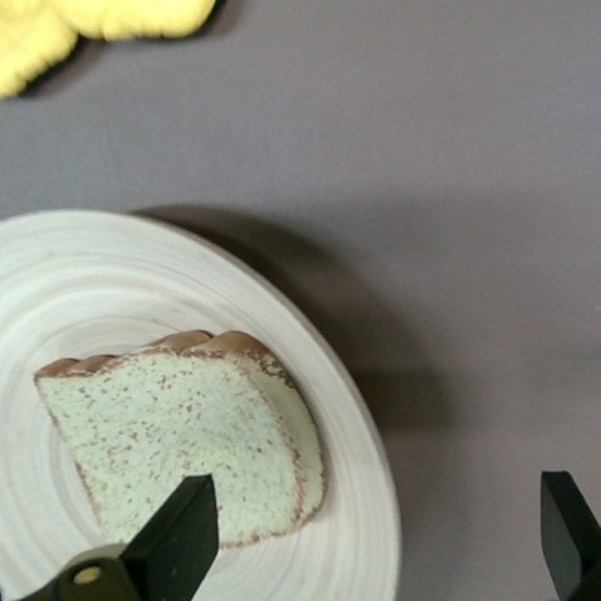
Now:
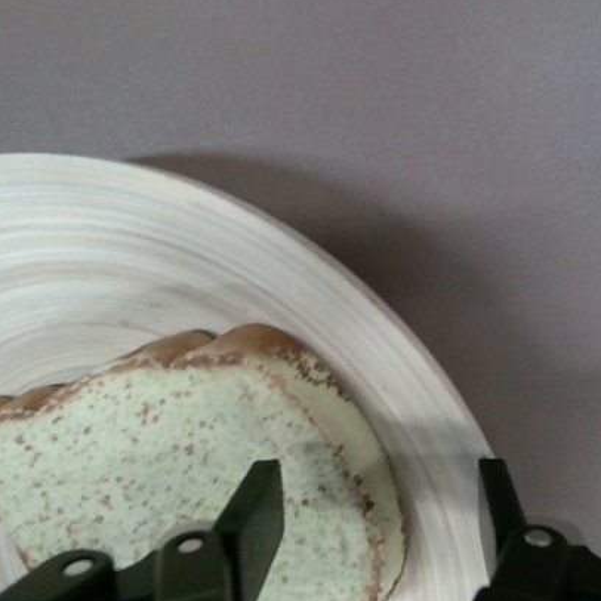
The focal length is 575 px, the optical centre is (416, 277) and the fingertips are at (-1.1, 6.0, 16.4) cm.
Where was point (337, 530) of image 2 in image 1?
[277, 470]
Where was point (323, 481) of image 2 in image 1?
[270, 438]
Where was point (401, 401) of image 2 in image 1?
[323, 391]
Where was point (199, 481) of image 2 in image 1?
[194, 429]
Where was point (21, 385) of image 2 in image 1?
[85, 352]
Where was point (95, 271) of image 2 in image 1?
[137, 285]
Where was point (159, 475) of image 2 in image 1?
[169, 423]
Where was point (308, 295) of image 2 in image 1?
[270, 319]
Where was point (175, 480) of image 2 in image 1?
[179, 427]
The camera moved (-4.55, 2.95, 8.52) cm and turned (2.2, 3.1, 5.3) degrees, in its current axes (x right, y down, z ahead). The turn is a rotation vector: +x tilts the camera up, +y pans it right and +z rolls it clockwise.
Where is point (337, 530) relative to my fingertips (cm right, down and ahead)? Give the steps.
Match in image 1: (277, 470)
Lens distortion: small
Without the rotation = (277, 470) rotated by (-2.2, -3.1, -5.3) degrees = (262, 512)
Shift in x = 262 - 337 = -75 px
Pixels from centre = 262 - 416 = -154 px
Depth = (focal length * move right - pixels from centre * move ahead) / shift = (575 * (-4.55) - (-154) * 8.52) / (-75) = (-2616.25 - (-1312.08)) / (-75) = -1304.17 / (-75) = 17.4 cm
Right of the camera = (x - centre x) * depth / focal length = (337 - 416) * 17.4 / 575 = -2.4 cm
Down from the camera = (y - centre y) * depth / focal length = (530 - 277) * 17.4 / 575 = 7.7 cm
Offset = (right, down, depth) - fingertips = (-2.4, 7.7, 17.4) - (-1.1, 6.0, 16.4) = (-1.3, 1.7, 1.0) cm
Would the fingertips close on that exact spot? no
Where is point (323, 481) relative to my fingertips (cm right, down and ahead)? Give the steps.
Match in image 1: (270, 438)
Lens distortion: small
Without the rotation = (270, 438) rotated by (-2.2, -3.1, -5.3) degrees = (252, 479)
Shift in x = 252 - 323 = -71 px
Pixels from centre = 252 - 416 = -164 px
Depth = (focal length * move right - pixels from centre * move ahead) / shift = (575 * (-4.55) - (-164) * 8.52) / (-71) = (-2616.25 - (-1397.28)) / (-71) = -1218.97 / (-71) = 17.2 cm
Right of the camera = (x - centre x) * depth / focal length = (323 - 416) * 17.2 / 575 = -2.8 cm
Down from the camera = (y - centre y) * depth / focal length = (481 - 277) * 17.2 / 575 = 6.1 cm
Offset = (right, down, depth) - fingertips = (-2.8, 6.1, 17.2) - (-1.1, 6.0, 16.4) = (-1.7, 0.1, 0.8) cm
Would the fingertips close on that exact spot? maybe
